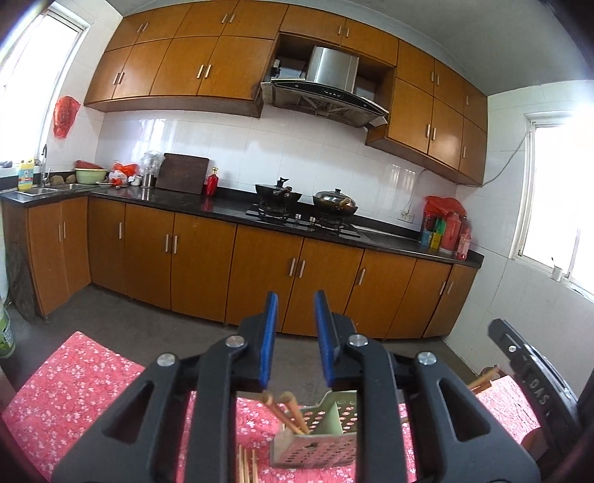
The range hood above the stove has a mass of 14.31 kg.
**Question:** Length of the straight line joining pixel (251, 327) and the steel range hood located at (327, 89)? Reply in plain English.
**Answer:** 1449 millimetres

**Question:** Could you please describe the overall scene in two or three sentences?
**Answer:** This is a kitchen with wooden cabinets above and below a long work surface, and bright windows at both sides. Two pans sit on a stove beneath a range hood, with a sink at the left. In the foreground, gripper fingers reach over a patterned cloth with a plastic basket on it.

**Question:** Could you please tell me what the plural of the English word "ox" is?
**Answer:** Oxen

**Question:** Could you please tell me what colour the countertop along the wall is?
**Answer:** The countertop is black.

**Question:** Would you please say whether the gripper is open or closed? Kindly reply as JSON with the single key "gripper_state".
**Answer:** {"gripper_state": "open"}

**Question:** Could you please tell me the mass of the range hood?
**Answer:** The range hood has a mass of 14.31 kg.

